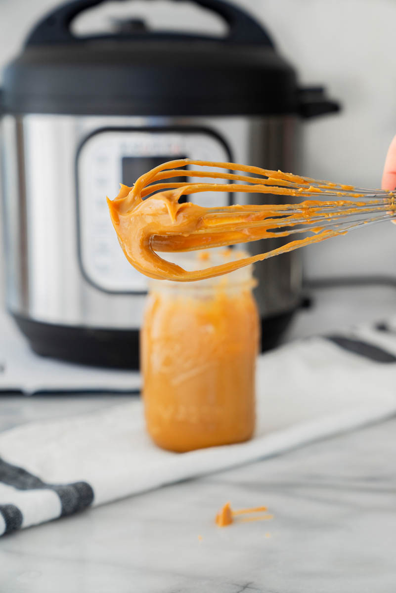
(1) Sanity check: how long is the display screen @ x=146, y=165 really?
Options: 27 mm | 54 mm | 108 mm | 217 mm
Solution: 54 mm
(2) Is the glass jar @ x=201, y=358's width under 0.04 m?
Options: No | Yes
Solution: No
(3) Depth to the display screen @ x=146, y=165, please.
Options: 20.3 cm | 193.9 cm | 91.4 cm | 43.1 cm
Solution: 91.4 cm
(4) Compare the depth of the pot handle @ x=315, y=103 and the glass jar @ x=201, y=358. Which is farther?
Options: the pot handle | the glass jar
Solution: the pot handle
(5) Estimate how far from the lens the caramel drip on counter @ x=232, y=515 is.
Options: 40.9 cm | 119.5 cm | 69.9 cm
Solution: 69.9 cm
